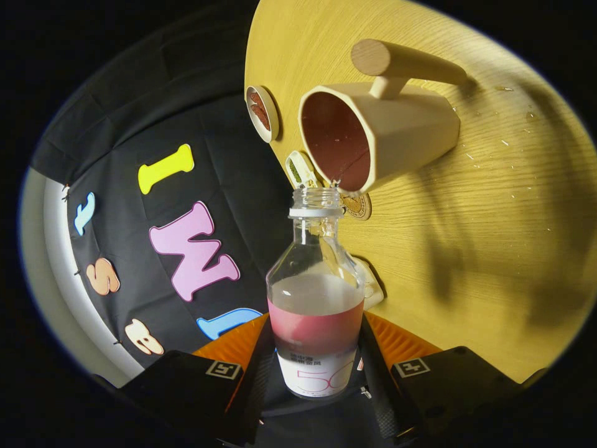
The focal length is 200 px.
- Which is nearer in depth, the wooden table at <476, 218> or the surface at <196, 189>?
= wooden table at <476, 218>
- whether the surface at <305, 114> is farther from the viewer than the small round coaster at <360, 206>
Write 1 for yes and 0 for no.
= 0
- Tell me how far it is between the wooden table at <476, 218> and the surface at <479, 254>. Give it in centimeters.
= 4.9
